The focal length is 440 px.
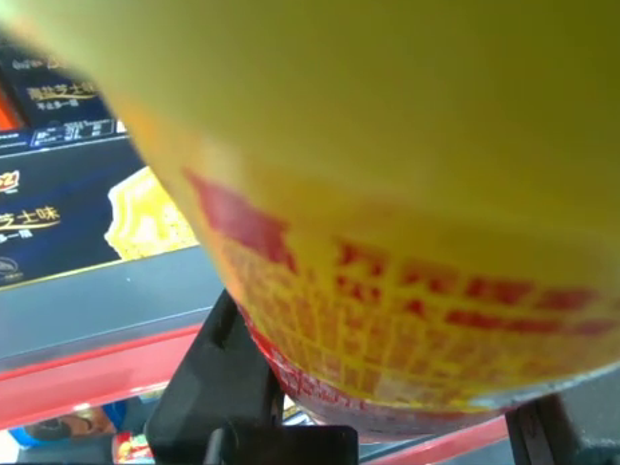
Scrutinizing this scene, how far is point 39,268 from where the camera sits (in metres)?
0.33

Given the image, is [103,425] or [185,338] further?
[103,425]

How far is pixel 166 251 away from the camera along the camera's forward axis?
0.35m

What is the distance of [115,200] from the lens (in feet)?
1.02

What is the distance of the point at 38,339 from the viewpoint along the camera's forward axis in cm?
30.2

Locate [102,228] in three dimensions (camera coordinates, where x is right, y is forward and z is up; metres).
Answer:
(-0.143, 0.321, 0.003)

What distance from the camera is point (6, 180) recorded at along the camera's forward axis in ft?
0.92

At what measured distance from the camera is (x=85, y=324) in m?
0.31

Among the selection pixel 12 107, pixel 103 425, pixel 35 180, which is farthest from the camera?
pixel 103 425

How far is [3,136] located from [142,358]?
16.3 cm

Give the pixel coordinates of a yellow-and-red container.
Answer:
[457,168]

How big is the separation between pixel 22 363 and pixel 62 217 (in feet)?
0.31

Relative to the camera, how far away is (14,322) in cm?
31.3

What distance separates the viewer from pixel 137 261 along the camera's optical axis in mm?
346

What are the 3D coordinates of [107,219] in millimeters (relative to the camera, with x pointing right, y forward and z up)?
(-138, 317, 9)

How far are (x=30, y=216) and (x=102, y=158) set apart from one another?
0.06 meters

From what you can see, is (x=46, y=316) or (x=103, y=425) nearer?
(x=46, y=316)

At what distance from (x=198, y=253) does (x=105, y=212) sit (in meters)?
0.07
